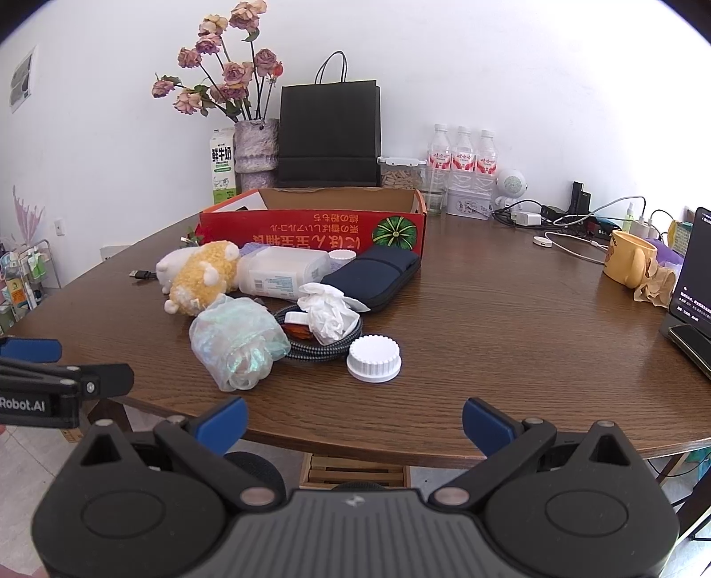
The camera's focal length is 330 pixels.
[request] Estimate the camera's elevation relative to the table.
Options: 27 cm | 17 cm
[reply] 17 cm
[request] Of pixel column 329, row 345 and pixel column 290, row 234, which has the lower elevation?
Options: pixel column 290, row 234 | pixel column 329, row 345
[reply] pixel column 329, row 345
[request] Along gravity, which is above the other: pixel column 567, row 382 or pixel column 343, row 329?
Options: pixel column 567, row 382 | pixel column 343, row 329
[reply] pixel column 343, row 329
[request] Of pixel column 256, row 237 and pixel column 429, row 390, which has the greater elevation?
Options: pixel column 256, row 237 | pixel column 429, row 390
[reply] pixel column 256, row 237
